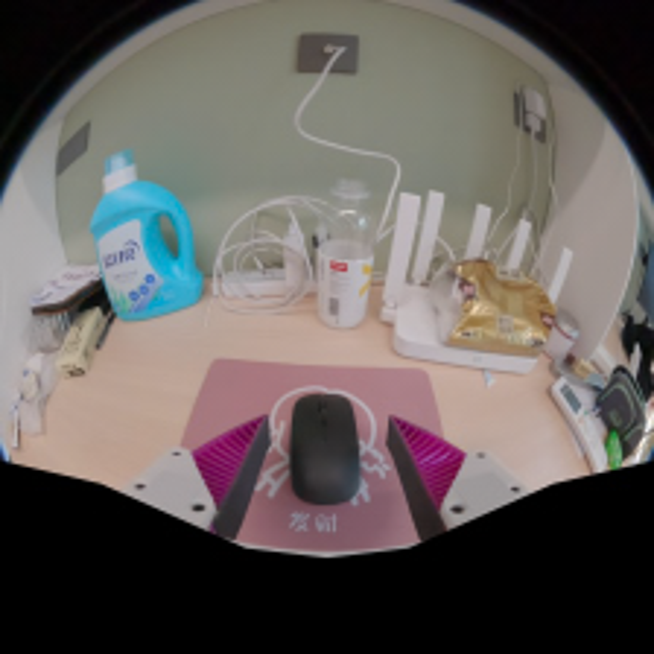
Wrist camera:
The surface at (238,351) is 0.0 cm above the tabletop.
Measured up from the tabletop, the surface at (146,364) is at 0.0 cm.
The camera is 22.6 cm above the tabletop.
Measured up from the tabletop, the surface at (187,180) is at 19.1 cm.
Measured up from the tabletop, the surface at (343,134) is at 24.9 cm.
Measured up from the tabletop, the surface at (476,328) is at 6.3 cm.
